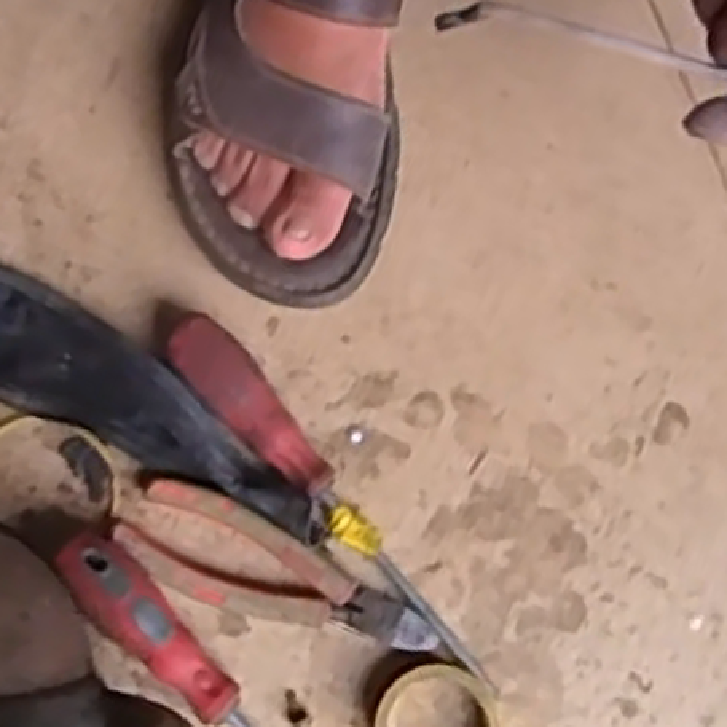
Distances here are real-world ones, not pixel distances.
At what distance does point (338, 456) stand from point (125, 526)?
4.22 inches

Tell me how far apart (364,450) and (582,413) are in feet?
0.356

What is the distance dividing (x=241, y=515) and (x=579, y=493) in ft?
0.535

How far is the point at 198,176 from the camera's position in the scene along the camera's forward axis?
58.6cm

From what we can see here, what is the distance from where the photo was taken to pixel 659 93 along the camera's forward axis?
2.094 feet

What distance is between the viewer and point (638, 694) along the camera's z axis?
59.2cm

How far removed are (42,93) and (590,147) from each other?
29.0cm

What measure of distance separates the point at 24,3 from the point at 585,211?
0.319m

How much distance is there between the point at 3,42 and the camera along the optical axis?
62.3 cm

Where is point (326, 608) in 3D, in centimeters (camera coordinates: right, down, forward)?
(-1.8, 11.1, 57.5)

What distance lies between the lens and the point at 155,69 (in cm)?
62.0

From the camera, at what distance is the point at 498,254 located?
2.019 ft

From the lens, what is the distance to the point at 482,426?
1.979 feet

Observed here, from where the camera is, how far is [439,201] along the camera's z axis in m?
0.617

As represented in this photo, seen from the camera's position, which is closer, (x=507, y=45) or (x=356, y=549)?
(x=356, y=549)

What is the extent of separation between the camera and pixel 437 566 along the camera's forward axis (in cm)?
59.0

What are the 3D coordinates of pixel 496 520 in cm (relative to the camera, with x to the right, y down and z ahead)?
(6.3, 7.4, 59.6)

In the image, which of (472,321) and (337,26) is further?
(472,321)

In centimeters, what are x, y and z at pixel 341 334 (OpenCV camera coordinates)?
(-1.1, -1.5, 60.6)

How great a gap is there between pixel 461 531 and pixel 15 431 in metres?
0.220

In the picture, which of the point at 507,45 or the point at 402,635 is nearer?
the point at 402,635
